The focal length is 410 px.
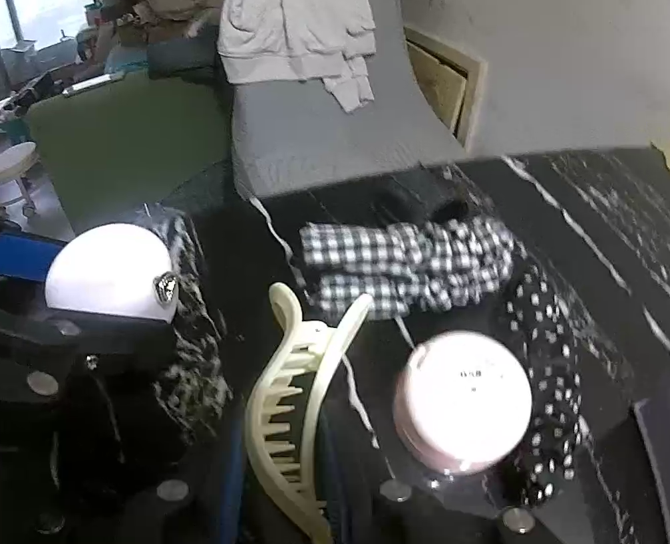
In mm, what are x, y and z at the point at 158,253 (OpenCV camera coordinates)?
(-61, -7, 132)

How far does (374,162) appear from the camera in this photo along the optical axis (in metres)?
0.754

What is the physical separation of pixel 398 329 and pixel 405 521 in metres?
0.110

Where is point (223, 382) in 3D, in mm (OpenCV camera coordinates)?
(-43, 43, 150)

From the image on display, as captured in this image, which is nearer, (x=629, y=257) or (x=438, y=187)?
(x=438, y=187)

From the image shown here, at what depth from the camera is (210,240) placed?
20.5cm

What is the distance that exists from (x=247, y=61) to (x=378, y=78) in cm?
28.7

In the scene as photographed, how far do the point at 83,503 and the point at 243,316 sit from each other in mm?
102

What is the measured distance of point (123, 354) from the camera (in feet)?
0.340

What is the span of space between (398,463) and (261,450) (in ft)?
0.192

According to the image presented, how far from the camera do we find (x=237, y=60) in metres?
0.666

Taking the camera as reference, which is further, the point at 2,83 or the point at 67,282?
the point at 2,83

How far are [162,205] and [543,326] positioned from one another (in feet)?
3.252

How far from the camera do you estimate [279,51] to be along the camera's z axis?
2.292ft

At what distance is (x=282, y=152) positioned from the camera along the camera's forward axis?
2.411 ft

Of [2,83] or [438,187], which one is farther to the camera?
[2,83]

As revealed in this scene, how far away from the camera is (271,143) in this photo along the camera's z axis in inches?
28.68

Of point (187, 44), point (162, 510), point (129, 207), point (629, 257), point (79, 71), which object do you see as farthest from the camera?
point (79, 71)

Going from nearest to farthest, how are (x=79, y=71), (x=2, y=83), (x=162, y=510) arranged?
1. (x=162, y=510)
2. (x=79, y=71)
3. (x=2, y=83)

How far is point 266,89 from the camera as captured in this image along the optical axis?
0.717 m

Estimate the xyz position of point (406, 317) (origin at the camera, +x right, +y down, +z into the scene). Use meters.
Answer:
(0.032, 0.020, 0.177)

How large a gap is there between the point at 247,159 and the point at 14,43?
158.45 inches

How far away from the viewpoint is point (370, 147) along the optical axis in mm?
788
